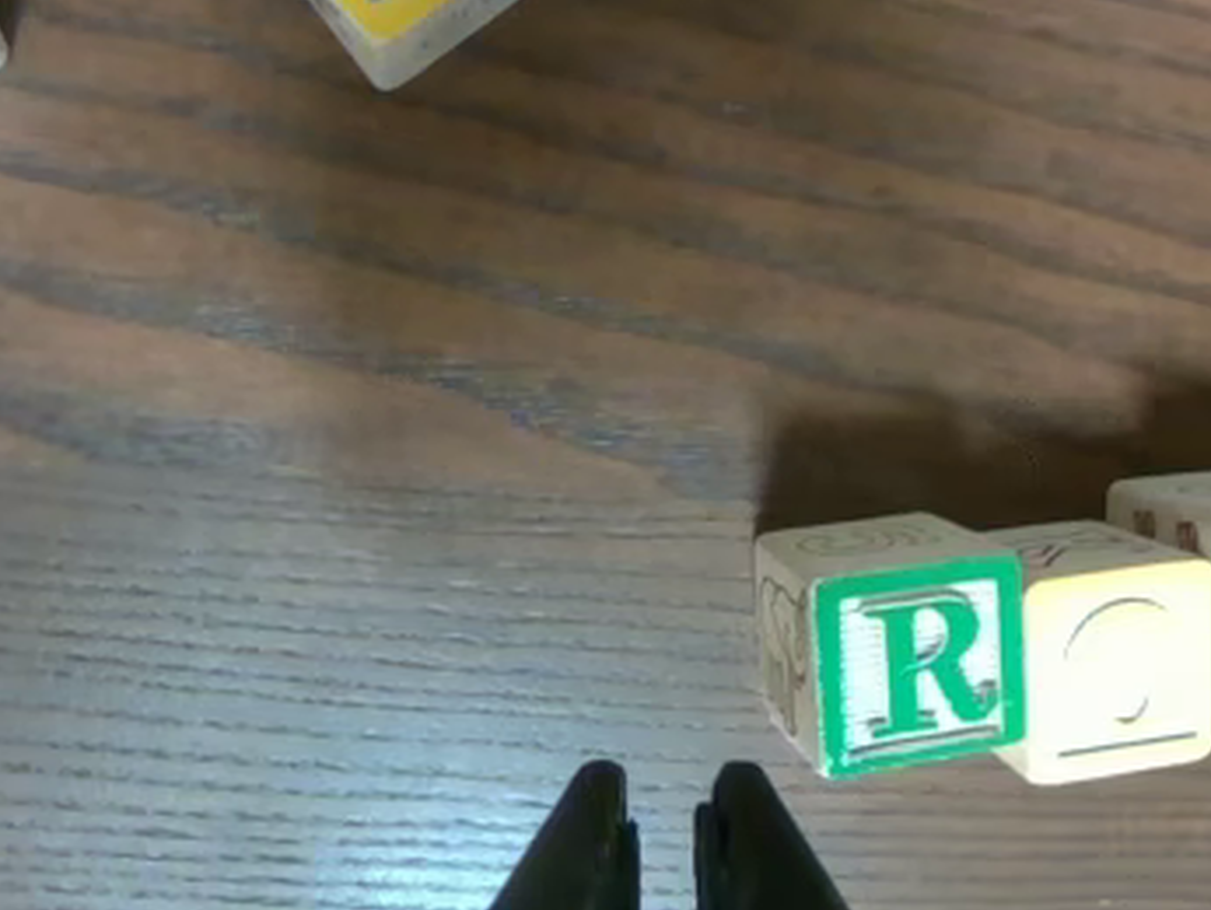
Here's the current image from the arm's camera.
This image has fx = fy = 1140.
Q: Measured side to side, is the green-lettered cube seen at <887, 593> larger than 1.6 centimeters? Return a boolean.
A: true
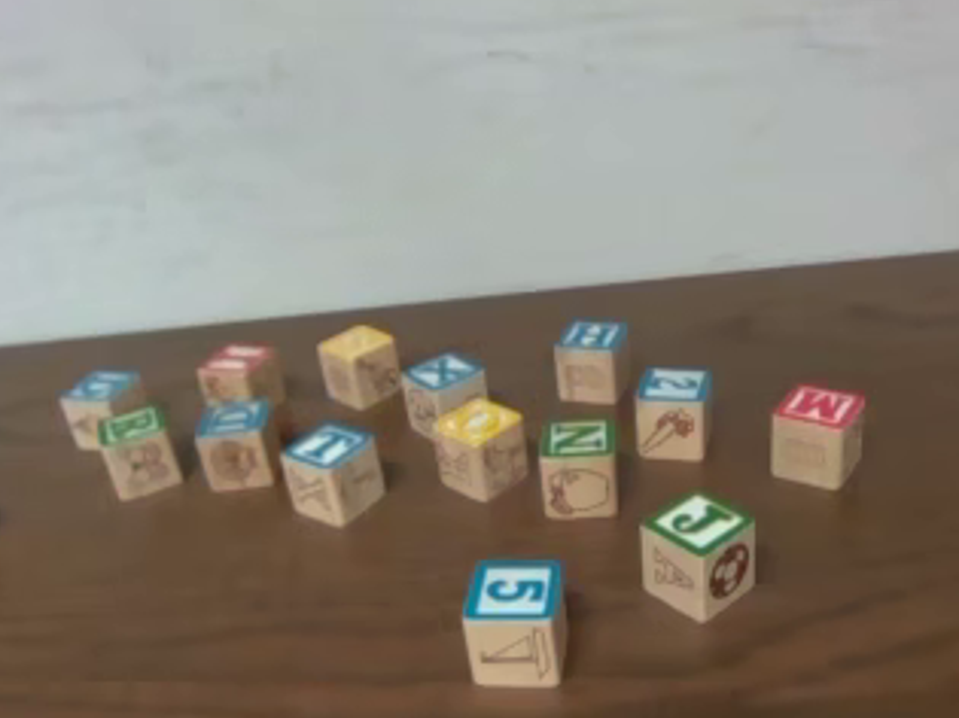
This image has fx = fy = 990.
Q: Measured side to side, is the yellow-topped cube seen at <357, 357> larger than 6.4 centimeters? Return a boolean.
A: false
